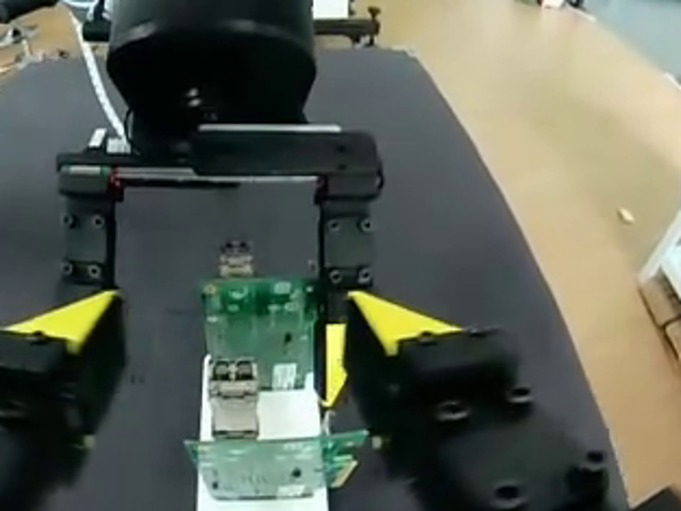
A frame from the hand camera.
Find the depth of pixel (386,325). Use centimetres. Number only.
10.1
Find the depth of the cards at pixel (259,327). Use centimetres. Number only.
22.9
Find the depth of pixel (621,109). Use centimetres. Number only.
212.1
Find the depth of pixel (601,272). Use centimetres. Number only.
138.7
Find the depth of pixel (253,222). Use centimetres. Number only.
42.8
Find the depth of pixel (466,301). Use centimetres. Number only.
38.8
